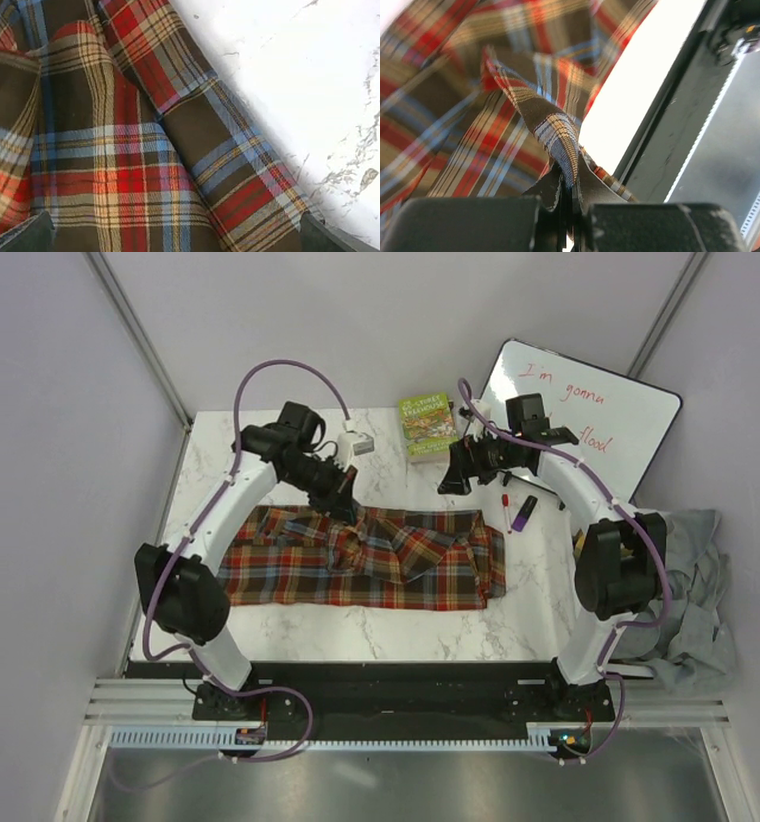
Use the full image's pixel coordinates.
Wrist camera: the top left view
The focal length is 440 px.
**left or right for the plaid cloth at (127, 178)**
The answer is left.

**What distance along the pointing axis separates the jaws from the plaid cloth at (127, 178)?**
The plaid cloth at (127, 178): 4.2 inches.

